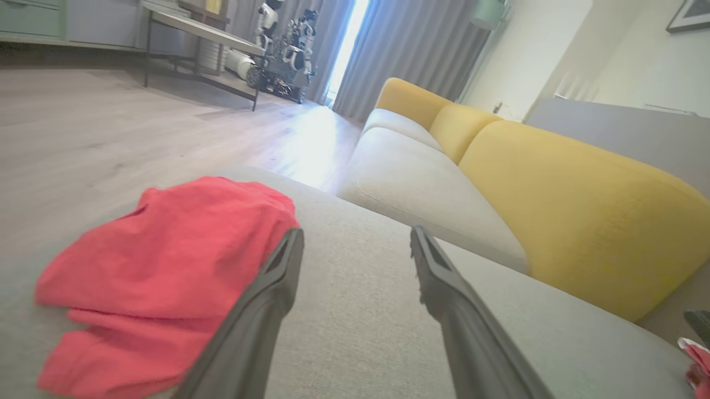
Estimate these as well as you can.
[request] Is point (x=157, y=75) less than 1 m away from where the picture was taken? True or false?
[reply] False.
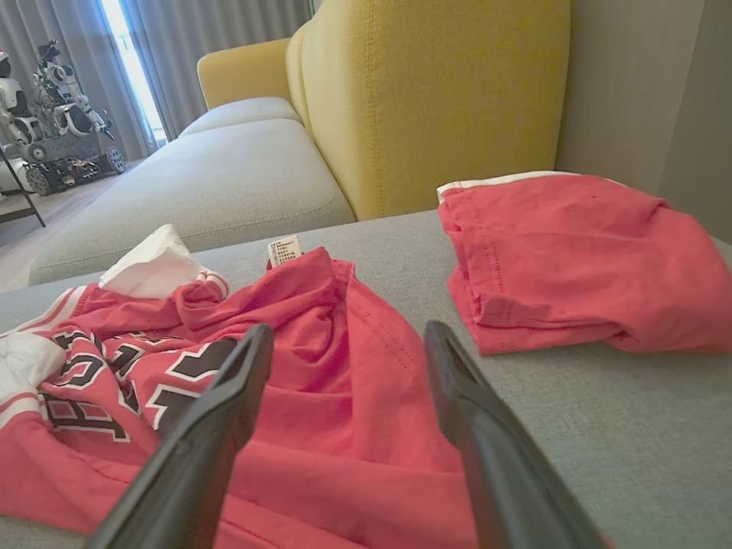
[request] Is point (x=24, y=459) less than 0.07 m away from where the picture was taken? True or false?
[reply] False.
